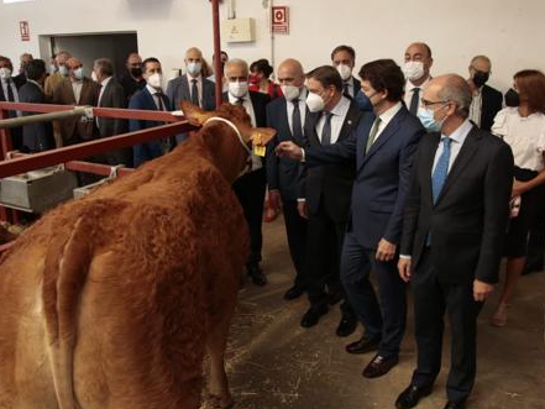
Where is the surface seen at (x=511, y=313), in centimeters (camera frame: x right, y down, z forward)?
(182, 83, 393)

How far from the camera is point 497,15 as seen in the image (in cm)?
530

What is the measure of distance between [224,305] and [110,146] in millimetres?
991

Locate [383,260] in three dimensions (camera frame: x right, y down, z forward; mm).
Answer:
(637, 318, 2978)

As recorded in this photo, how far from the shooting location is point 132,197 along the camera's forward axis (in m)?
1.88

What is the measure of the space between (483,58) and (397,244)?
302 cm

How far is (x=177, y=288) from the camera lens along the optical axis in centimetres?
173

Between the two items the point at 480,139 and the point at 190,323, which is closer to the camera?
the point at 190,323

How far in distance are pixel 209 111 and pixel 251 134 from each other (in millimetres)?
317

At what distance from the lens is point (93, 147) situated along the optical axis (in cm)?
252

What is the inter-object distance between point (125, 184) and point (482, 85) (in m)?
4.20

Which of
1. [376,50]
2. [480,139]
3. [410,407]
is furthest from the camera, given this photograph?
[376,50]

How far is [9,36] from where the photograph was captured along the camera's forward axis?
10.2 meters

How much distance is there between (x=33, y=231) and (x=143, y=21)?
715 cm

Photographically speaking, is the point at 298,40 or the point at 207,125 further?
the point at 298,40

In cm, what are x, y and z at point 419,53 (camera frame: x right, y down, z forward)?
(137, -141, 482)

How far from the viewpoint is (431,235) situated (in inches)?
101

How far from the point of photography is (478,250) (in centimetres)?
251

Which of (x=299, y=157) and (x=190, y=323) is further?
(x=299, y=157)

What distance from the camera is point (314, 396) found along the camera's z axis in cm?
299

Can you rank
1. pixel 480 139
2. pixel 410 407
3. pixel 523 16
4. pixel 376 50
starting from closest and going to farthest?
pixel 480 139, pixel 410 407, pixel 523 16, pixel 376 50

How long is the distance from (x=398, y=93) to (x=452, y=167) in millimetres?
674

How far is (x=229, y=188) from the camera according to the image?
2516mm
